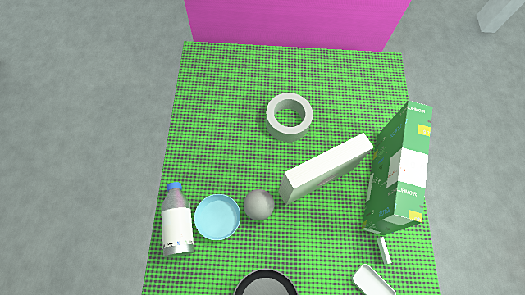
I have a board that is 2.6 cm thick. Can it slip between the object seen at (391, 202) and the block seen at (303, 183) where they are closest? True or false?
true
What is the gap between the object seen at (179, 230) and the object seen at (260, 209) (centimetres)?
11.3
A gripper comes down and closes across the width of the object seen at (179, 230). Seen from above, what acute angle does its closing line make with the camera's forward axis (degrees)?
80
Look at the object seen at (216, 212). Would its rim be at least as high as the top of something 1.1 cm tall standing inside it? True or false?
true
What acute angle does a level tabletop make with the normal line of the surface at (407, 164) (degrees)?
90
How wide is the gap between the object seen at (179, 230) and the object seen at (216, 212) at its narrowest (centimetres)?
0.6
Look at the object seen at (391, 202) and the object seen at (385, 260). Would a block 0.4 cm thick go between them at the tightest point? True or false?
true
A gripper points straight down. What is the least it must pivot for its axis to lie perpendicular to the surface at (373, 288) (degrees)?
0
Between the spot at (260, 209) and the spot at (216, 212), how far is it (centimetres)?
11.2
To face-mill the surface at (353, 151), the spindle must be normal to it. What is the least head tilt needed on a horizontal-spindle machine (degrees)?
89
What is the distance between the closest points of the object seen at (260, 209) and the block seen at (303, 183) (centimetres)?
2.4
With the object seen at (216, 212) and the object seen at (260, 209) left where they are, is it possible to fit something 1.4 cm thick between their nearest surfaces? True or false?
false
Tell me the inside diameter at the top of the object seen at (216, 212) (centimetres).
9.6
